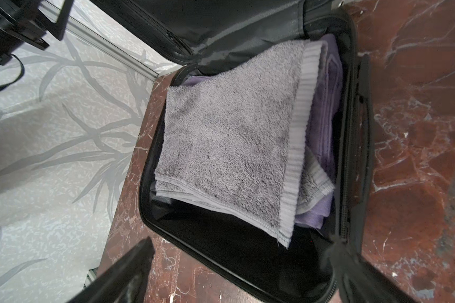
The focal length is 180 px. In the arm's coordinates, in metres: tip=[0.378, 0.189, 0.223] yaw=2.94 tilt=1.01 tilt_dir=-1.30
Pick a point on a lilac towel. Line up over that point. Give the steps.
Lilac towel: at (326, 100)
Spot straight below the gripper: (315, 233)
Offset right in the picture ≈ 0.044 m
Offset up in the picture ≈ 0.134 m
Picture right, in the arm's axes = (cos(yaw), sin(yaw)) = (cos(2.94), sin(2.94)) = (-0.980, 0.200)
Picture up, in the arm's axes = (-sin(yaw), cos(yaw)) = (-0.200, -0.980)
Move = offset right × picture right + offset up × picture up = 0.044 × (-0.980, 0.200) + 0.134 × (-0.200, -0.980) = (-0.070, -0.123) m
Goal = tip + move = (0.378, 0.189) + (-0.070, -0.123) = (0.308, 0.066) m
Distance to move = √((-0.070)² + (-0.123)²) = 0.142 m
Already lined up (within 0.02 m)? 0.142 ≥ 0.02, so no
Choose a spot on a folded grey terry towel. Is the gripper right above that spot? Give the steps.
Folded grey terry towel: at (230, 138)
Spot straight below the gripper: (315, 233)
Offset right in the picture ≈ -0.086 m
Offset up in the picture ≈ 0.118 m
Picture right, in the arm's axes = (cos(yaw), sin(yaw)) = (cos(2.94), sin(2.94)) = (-0.980, 0.200)
Picture up, in the arm's axes = (-sin(yaw), cos(yaw)) = (-0.200, -0.980)
Move = offset right × picture right + offset up × picture up = -0.086 × (-0.980, 0.200) + 0.118 × (-0.200, -0.980) = (0.061, -0.133) m
Goal = tip + move = (0.378, 0.189) + (0.061, -0.133) = (0.439, 0.056) m
Distance to move = √(0.061² + (-0.133)²) = 0.146 m
Lined up (within 0.02 m)? 0.146 ≥ 0.02, so no
